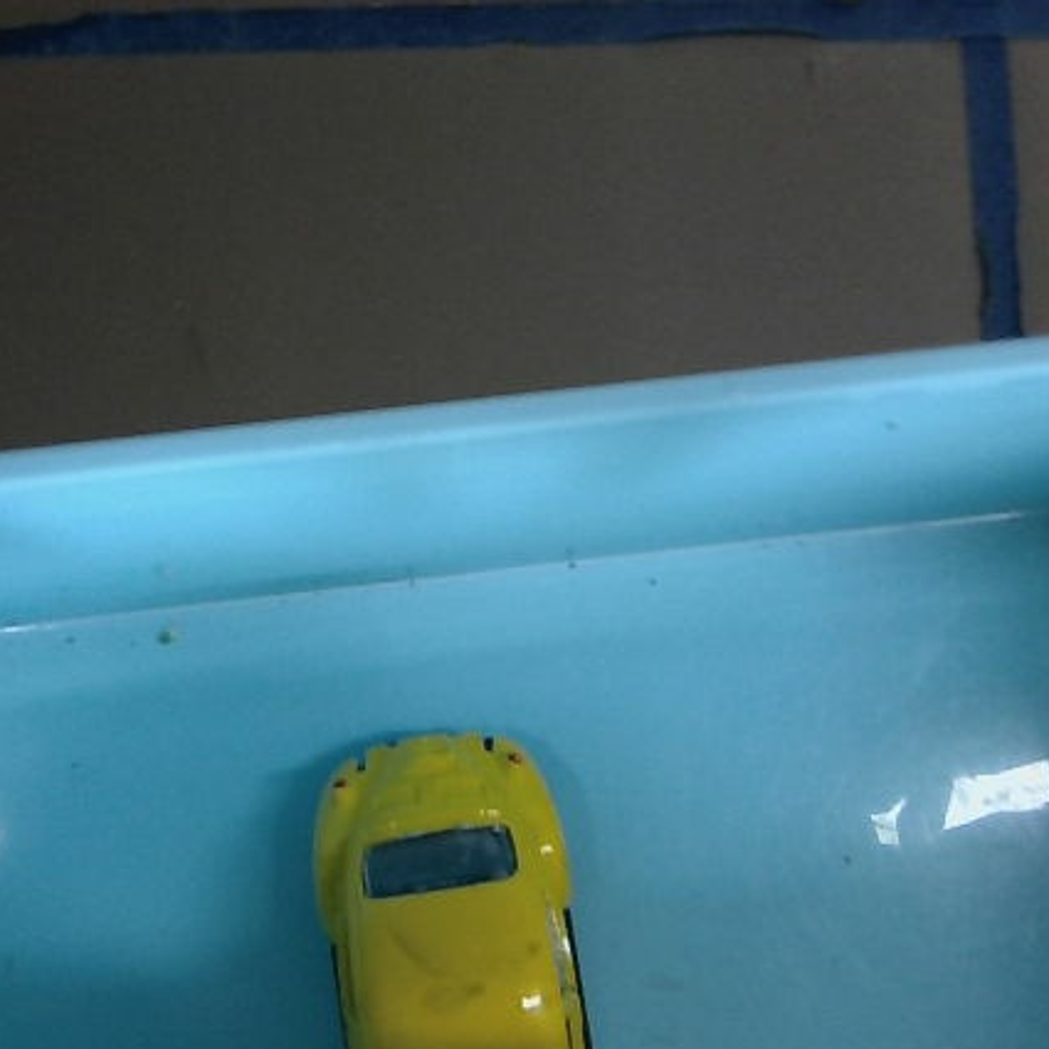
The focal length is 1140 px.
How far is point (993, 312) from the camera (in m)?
0.242
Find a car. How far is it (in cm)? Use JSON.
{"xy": [440, 865], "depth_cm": 19.7}
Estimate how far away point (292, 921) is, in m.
0.229
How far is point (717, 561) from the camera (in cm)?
23.6
